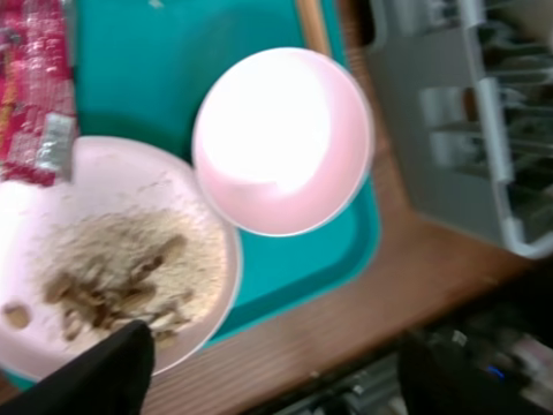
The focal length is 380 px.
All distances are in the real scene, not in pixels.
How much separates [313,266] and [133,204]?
15.9cm

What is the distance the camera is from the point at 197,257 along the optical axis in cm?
28.5

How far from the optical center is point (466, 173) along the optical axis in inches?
9.95

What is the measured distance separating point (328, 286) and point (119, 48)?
0.238 m

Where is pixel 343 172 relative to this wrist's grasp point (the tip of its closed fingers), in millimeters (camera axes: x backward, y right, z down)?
(-175, 49, -59)

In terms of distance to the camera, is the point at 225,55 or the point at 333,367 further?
the point at 333,367

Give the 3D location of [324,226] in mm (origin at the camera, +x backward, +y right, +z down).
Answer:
(-320, 41, 16)

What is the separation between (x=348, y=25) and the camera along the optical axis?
27.7cm

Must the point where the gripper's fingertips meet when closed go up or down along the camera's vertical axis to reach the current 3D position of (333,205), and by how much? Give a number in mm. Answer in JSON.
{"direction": "up", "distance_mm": 35}

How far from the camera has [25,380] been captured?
276 millimetres

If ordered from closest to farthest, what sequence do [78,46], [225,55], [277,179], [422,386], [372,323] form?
[422,386]
[78,46]
[225,55]
[277,179]
[372,323]

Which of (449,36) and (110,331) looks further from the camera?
(110,331)

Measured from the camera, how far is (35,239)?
250mm

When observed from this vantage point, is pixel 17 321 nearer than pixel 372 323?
Yes

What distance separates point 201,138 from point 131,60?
0.235 feet

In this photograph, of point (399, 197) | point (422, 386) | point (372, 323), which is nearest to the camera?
point (422, 386)

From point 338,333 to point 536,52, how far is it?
0.284 metres

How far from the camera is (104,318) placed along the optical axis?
0.846ft

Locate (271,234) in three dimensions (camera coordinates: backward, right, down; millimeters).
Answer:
(-259, -4, 19)

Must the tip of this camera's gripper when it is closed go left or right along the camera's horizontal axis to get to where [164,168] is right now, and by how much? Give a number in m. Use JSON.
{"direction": "left", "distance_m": 0.074}

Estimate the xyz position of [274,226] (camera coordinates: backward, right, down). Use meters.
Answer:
(-0.266, -0.001, 0.013)

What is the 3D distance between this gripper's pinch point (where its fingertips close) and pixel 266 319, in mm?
247

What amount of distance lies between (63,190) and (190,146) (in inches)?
3.42

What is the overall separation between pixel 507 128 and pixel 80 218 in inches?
13.92

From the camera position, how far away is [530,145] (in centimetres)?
27.0

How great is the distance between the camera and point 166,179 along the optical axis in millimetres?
256

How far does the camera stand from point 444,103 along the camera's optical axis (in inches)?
9.49
